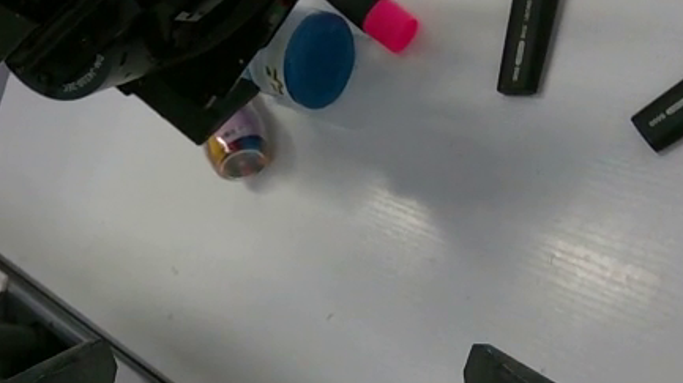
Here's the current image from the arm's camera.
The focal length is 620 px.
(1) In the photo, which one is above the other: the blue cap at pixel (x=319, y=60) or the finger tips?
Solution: The blue cap at pixel (x=319, y=60) appears above the finger tips in the photo.
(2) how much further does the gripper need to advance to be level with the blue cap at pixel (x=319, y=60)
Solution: Estimated 29.6cm.
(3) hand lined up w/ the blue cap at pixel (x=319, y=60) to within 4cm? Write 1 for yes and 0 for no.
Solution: 0
